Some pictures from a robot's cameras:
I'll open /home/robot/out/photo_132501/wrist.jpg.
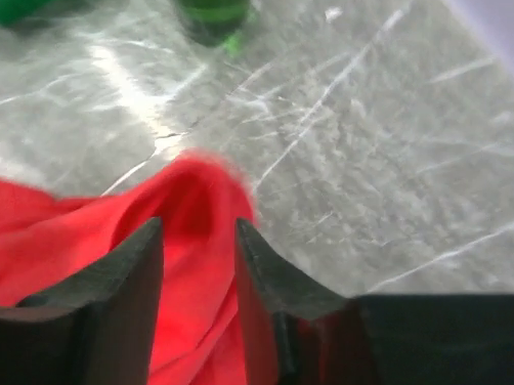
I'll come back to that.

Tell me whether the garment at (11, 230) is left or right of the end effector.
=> Hmm, left.
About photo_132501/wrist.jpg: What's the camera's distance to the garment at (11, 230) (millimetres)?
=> Its depth is about 333 mm.
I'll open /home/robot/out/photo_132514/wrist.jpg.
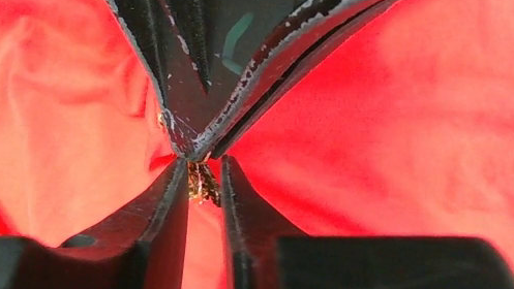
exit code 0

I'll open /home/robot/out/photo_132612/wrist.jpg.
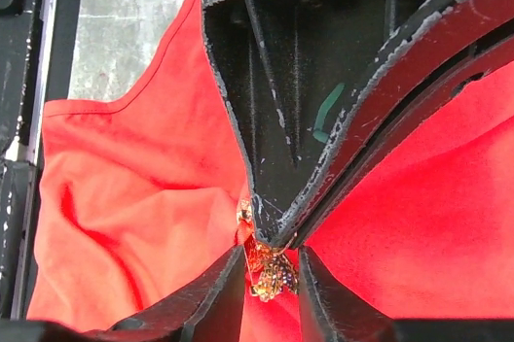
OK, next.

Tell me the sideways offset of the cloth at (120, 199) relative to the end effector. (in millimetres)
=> Something like 111 mm left.
